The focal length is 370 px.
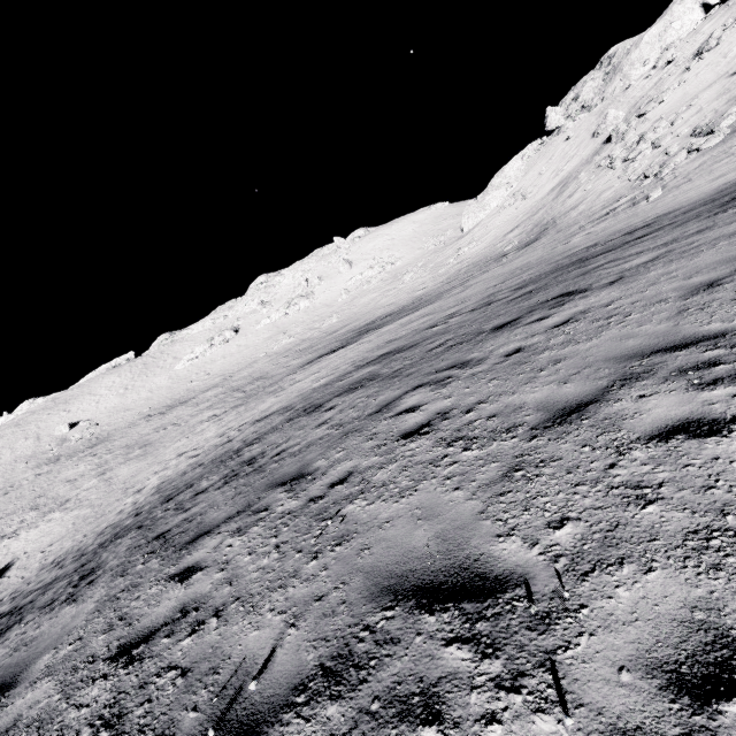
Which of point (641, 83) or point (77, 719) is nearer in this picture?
point (77, 719)

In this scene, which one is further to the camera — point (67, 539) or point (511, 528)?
point (67, 539)

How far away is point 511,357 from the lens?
692 centimetres

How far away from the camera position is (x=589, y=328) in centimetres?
650

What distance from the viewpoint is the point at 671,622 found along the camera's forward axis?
6.10 ft

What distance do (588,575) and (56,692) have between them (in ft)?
16.8

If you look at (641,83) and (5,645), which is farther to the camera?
(641,83)

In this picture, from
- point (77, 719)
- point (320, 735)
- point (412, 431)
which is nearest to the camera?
point (320, 735)

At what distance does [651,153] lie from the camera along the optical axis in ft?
93.9

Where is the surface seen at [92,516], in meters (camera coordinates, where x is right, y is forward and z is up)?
(-17.58, 23.48, -9.50)

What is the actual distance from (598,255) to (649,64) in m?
45.5

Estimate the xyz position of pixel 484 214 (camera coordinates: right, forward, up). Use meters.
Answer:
(17.17, 54.12, 22.58)

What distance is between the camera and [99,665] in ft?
12.5

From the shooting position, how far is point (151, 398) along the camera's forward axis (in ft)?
192

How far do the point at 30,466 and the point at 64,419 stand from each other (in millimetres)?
11750

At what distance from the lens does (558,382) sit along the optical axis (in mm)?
4945

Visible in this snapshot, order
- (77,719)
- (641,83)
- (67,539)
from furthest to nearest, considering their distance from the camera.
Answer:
(641,83)
(67,539)
(77,719)

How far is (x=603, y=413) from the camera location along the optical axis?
3.78 meters

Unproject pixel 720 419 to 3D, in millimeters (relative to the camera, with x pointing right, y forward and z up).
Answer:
(2875, 3002, -417)

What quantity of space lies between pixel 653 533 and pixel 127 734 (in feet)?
13.2

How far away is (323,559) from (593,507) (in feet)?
8.16

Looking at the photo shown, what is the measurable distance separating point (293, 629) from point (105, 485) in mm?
34750

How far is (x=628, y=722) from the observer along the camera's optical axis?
1592mm
